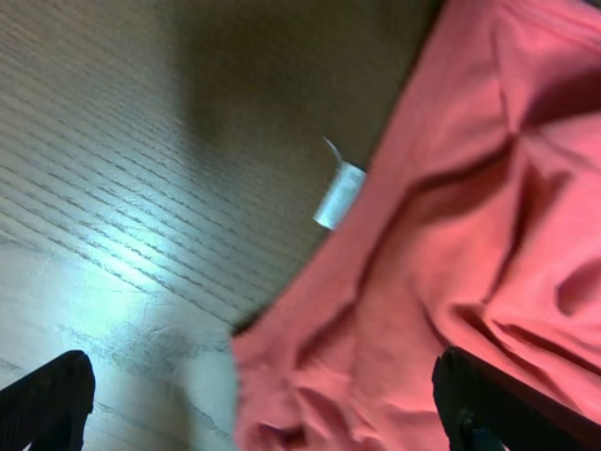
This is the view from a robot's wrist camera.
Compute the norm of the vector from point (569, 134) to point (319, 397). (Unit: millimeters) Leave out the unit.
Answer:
177
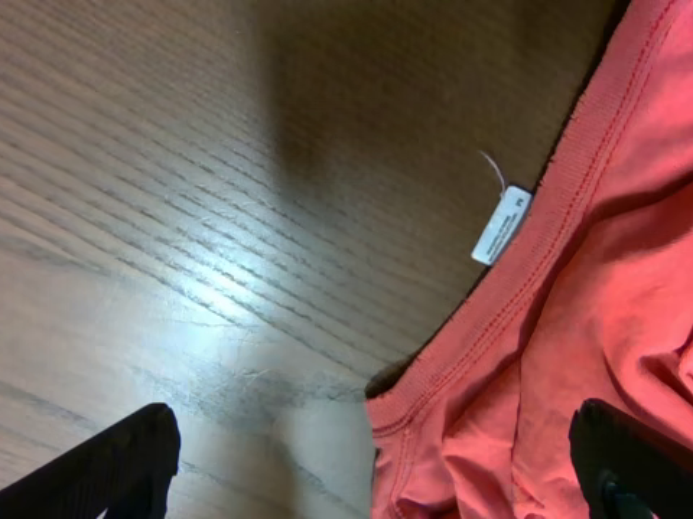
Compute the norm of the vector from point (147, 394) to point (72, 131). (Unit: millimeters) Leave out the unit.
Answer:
106
